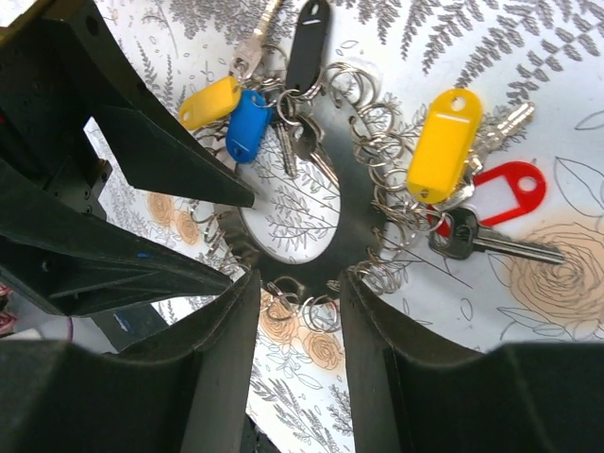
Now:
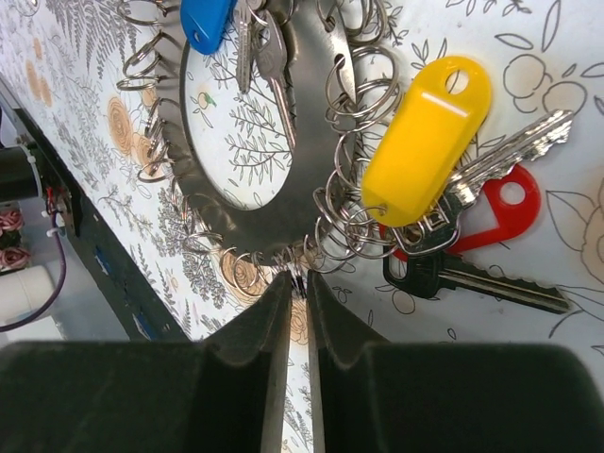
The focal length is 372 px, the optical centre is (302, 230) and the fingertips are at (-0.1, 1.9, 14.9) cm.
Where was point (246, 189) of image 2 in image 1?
[283, 254]
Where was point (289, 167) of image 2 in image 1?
[321, 238]
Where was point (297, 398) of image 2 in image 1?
[325, 416]
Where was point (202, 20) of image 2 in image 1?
[243, 140]
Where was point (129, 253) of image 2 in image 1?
[157, 309]
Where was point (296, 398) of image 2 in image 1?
[324, 416]
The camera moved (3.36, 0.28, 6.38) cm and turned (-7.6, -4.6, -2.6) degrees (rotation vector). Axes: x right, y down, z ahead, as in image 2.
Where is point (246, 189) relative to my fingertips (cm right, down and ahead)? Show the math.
Match in image 1: (283, 254)
Lens distortion: small
With the camera's turn undone = (283, 254) rotated by (7.6, 4.6, 2.6) degrees = (313, 204)
Disparity in x = 313 − 246 = 67 px
Pixels from centre = 313 − 302 = 11 px
Depth = (focal length × move right − pixels from centre × move ahead) ÷ disparity = (372 × 3.36 − 11 × 6.38) ÷ 67 = (1249.92 − 70.18) ÷ 67 = 1179.74 ÷ 67 = 17.6 cm
Right of the camera = (x − centre x) × depth ÷ focal length = (246 − 302) × 17.6 ÷ 372 = -2.6 cm
Down from the camera = (y − centre y) × depth ÷ focal length = (189 − 230) × 17.6 ÷ 372 = -1.9 cm
Offset = (right, down, depth) − fingertips = (-2.6, -1.9, 17.6) − (-0.1, 1.9, 14.9) = (-2.5, -3.8, 2.7) cm
Is that point where the fingertips would close? no
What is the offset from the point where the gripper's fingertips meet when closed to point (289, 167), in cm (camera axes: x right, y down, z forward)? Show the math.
Match in image 1: (321, 238)
Lens distortion: small
With the camera's turn undone = (321, 238) rotated by (7.6, 4.6, 2.6) degrees = (352, 190)
Disparity in x = 352 − 289 = 63 px
Pixels from centre = 352 − 302 = 50 px
Depth = (focal length × move right − pixels from centre × move ahead) ÷ disparity = (372 × 3.36 − 50 × 6.38) ÷ 63 = (1249.92 − 319) ÷ 63 = 930.92 ÷ 63 = 14.8 cm
Right of the camera = (x − centre x) × depth ÷ focal length = (289 − 302) × 14.8 ÷ 372 = -0.5 cm
Down from the camera = (y − centre y) × depth ÷ focal length = (167 − 230) × 14.8 ÷ 372 = -2.5 cm
Offset = (right, down, depth) − fingertips = (-0.5, -2.5, 14.8) − (-0.1, 1.9, 14.9) = (-0.4, -4.4, -0.1) cm
Is that point where the fingertips would close? no
